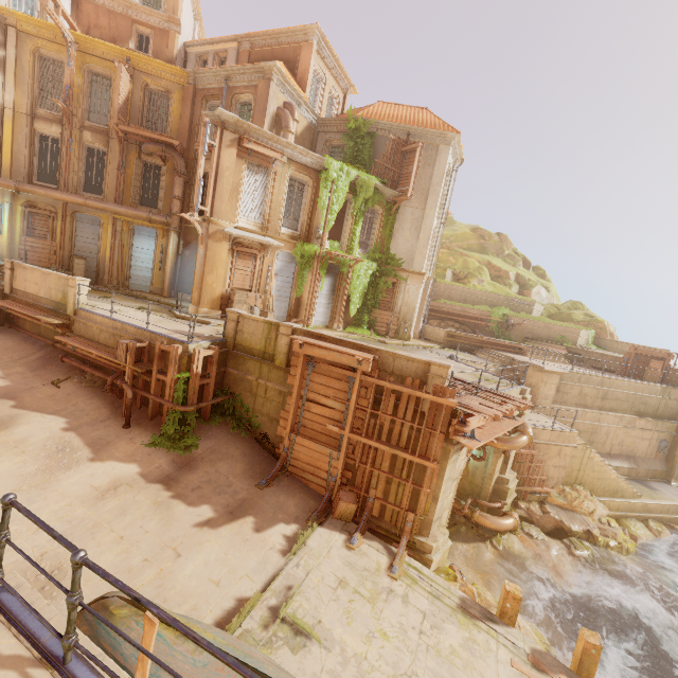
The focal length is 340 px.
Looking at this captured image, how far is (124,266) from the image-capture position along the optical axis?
20.7 meters

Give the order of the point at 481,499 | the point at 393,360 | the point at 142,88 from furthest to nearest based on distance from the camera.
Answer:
the point at 142,88 → the point at 481,499 → the point at 393,360

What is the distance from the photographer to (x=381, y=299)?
22266 mm

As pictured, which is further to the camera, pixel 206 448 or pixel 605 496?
pixel 605 496

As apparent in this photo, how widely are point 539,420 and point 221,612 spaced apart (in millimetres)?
16522

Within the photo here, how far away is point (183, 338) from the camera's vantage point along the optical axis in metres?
11.7

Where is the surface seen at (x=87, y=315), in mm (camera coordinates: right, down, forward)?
(-9695, -918, 13062)

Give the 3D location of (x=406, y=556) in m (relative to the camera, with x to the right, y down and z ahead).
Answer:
(1.91, 6.20, 9.65)

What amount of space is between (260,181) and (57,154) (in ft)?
41.0

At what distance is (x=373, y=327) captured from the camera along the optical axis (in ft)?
73.0

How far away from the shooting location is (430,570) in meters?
9.47

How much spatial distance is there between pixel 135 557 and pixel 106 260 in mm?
18507

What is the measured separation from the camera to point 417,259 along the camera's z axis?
21812 mm

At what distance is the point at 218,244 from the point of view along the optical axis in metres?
15.8

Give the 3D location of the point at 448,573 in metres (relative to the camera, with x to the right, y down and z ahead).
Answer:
(3.22, 6.90, 9.97)

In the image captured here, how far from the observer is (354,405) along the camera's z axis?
10250 millimetres

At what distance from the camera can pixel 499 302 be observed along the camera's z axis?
27984mm

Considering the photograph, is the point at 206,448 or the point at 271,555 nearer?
the point at 271,555

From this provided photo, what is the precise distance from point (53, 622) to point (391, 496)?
8.73 m

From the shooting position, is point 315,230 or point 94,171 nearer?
point 315,230

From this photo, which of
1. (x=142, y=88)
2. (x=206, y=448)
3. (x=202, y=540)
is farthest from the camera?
(x=142, y=88)

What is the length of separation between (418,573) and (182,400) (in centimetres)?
869

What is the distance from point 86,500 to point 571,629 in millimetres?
15867
